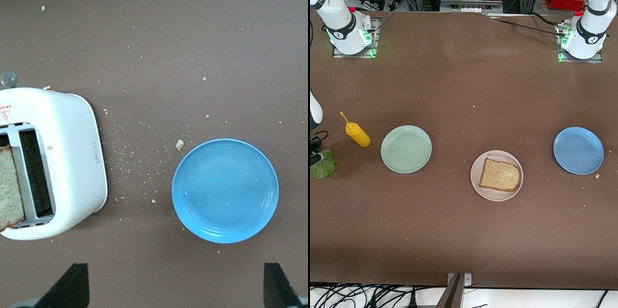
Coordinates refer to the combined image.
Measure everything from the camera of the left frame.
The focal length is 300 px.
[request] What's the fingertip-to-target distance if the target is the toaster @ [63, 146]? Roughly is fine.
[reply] 33 cm
